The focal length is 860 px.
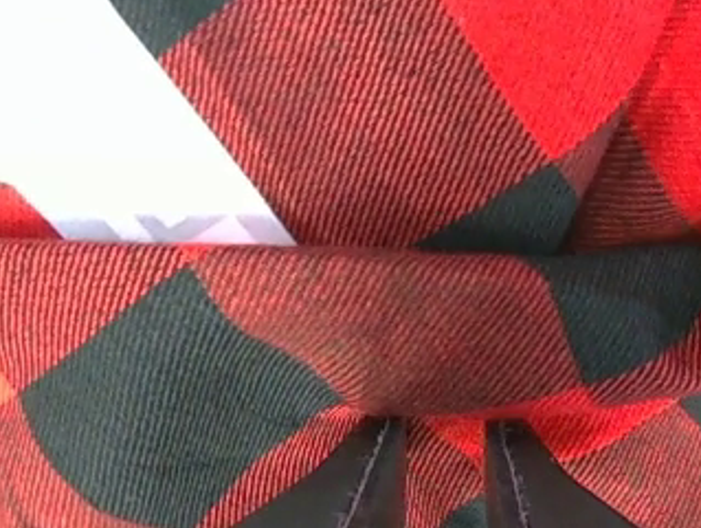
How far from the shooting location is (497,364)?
0.129 metres

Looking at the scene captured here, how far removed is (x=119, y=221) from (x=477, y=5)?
0.065m

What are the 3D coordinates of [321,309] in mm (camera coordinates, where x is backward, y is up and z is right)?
(-129, -7, -4)

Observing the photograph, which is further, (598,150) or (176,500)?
(176,500)

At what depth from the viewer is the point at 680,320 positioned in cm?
12.7

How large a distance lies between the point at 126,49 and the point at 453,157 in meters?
0.049

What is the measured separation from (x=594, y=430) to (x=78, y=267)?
84 mm

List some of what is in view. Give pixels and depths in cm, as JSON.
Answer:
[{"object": "red cloth", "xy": [475, 9], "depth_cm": 11.4}]

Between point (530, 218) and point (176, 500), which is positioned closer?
point (530, 218)

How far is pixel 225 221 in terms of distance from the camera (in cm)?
13.6

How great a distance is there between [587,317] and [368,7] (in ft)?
0.177

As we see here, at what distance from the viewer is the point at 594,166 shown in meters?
0.126

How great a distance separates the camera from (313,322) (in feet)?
0.428

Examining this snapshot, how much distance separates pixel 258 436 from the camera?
0.144m

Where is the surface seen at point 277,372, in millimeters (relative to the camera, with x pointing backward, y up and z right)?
(-137, -17, -11)

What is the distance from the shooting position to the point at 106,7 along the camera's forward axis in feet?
0.415

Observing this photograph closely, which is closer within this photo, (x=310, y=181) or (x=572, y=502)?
(x=572, y=502)

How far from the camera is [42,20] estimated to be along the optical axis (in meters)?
0.130
